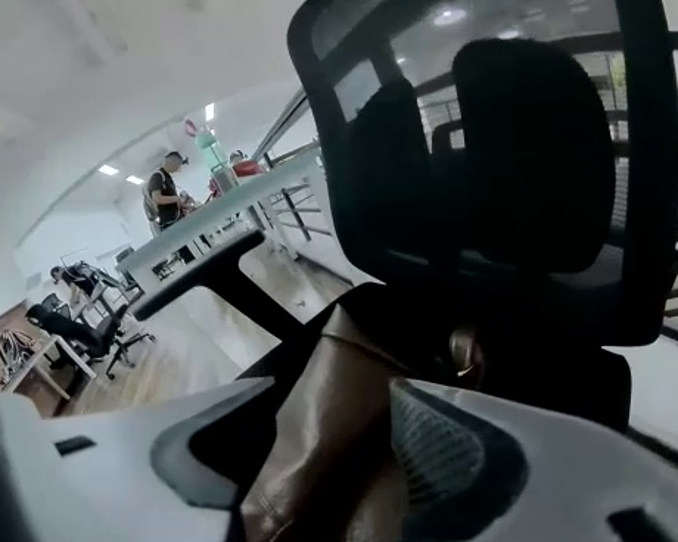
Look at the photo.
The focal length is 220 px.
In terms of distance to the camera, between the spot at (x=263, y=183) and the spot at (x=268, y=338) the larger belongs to the spot at (x=268, y=338).
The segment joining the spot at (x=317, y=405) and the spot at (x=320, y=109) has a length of 0.399 meters.
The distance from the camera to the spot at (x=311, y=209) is 1.469 meters.
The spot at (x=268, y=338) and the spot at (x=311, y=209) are 0.875 meters apart.
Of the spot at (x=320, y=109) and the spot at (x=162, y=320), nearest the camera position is the spot at (x=320, y=109).
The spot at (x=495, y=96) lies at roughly 0.143 meters from the camera.
